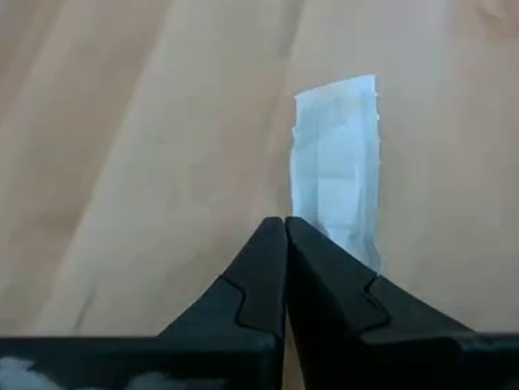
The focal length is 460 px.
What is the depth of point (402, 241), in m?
0.083
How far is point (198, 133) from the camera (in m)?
0.096
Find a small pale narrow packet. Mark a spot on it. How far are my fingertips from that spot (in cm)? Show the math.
Where the fingertips would meet: pixel (297, 244), depth ≈ 10.9 cm
Small pale narrow packet: pixel (336, 121), depth ≈ 9.3 cm
Ahead = object depth - fingertip depth = 9.3 - 10.9 = -1.6 cm
Right of the fingertips ≈ 0.6 cm
Down from the fingertips ≈ -2.8 cm
Straight-line distance = √(ahead² + right² + down²) = √((-1.6)² + 0.6² + (-2.8)²) = 3.3 cm
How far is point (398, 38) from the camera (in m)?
0.098
